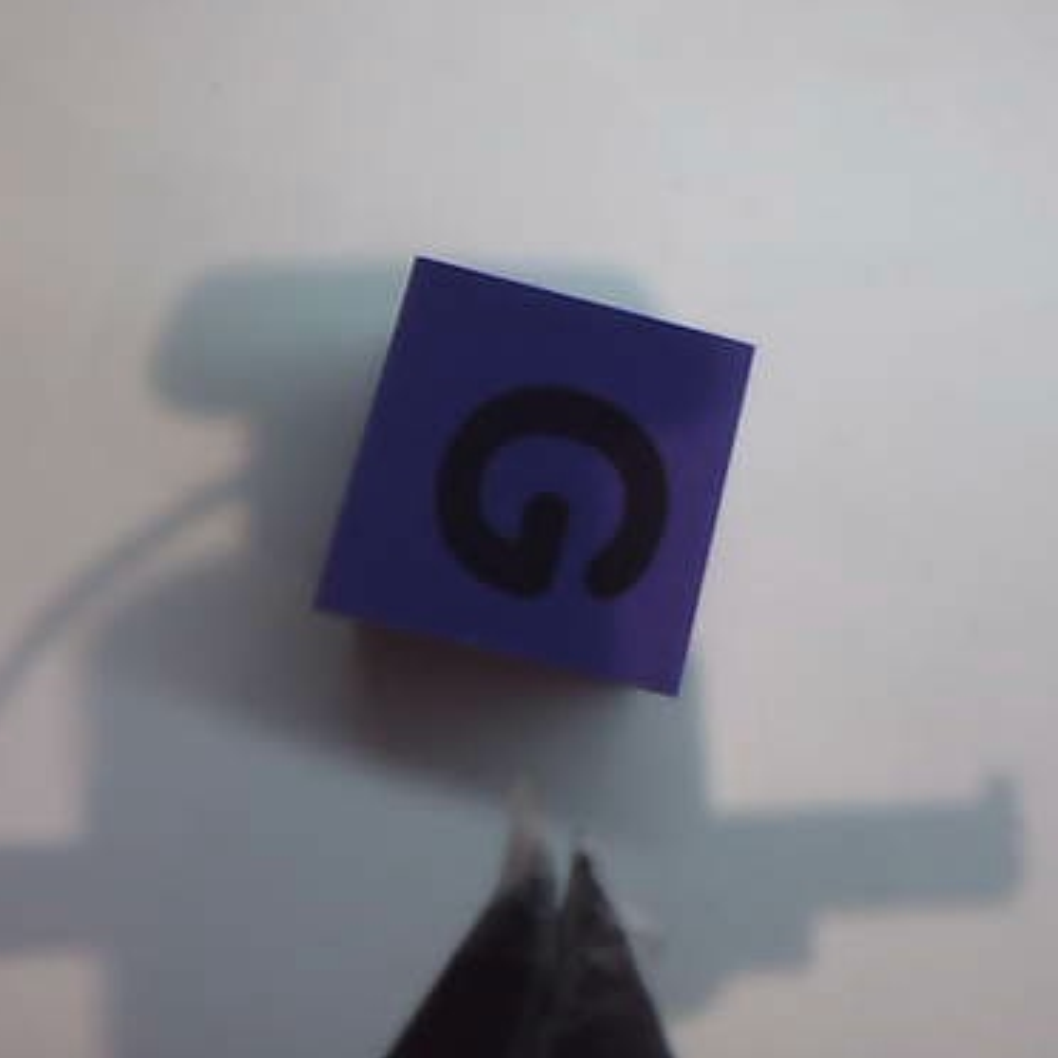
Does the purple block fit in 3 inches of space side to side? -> Yes
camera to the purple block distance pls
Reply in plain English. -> The estimated depth of the purple block from the camera is 7.0 inches.
